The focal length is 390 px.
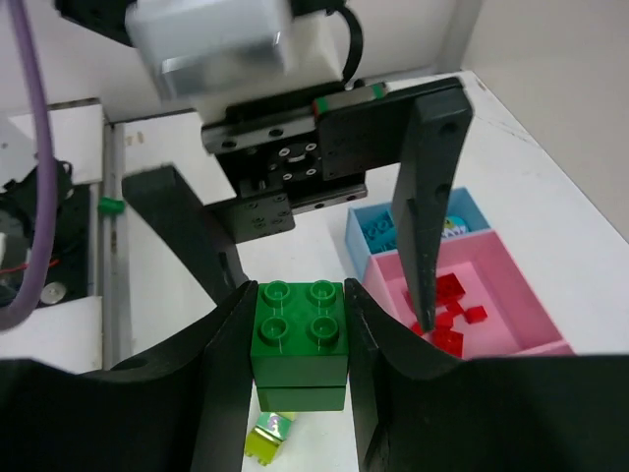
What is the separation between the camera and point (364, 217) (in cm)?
51.1

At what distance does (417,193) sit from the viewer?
172mm

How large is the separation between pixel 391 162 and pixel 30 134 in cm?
69.9

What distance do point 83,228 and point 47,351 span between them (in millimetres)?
173

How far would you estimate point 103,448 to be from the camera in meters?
0.046

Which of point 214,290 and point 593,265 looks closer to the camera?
point 214,290

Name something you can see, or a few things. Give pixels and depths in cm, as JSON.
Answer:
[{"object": "green lego", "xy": [299, 334], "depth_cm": 12.7}]

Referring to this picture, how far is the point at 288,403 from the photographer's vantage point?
139 mm

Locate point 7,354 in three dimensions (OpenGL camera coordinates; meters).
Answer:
(-0.356, -0.133, -0.442)

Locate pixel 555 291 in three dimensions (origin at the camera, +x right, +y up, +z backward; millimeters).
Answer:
(321, -71, -516)

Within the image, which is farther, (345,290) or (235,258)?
(235,258)

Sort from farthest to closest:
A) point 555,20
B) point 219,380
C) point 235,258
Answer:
1. point 555,20
2. point 235,258
3. point 219,380

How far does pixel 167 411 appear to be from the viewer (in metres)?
0.056

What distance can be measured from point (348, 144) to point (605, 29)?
56.9 cm

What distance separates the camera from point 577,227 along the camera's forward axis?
0.577 m

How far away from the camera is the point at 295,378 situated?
12.8cm

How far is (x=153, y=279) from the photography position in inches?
20.04

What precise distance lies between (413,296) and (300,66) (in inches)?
5.17
